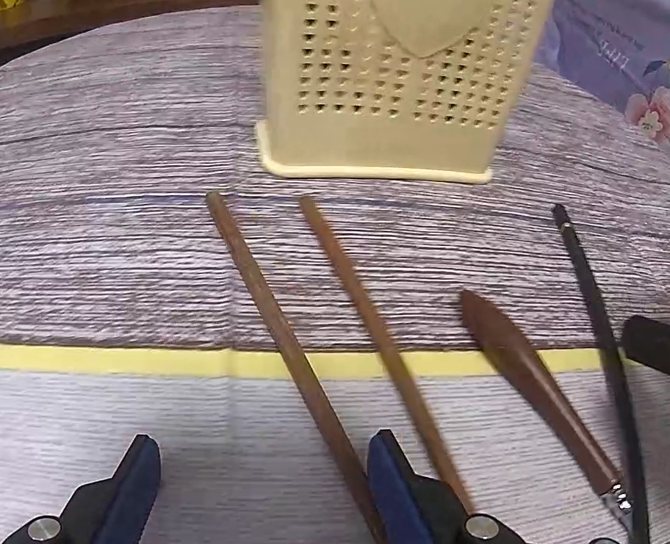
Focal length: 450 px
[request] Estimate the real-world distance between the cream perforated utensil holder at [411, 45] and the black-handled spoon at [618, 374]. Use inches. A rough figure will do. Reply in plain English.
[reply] About 6 inches apart.
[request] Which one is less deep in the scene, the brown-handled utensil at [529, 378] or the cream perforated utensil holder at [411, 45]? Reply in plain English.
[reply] Looks like the brown-handled utensil.
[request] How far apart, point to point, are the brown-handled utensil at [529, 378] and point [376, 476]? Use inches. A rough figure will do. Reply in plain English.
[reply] Just about 3 inches.
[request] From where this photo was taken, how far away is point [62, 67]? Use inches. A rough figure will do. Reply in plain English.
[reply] 13 inches from the camera.
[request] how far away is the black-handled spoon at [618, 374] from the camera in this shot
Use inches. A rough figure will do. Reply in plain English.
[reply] I'd estimate 6 inches.
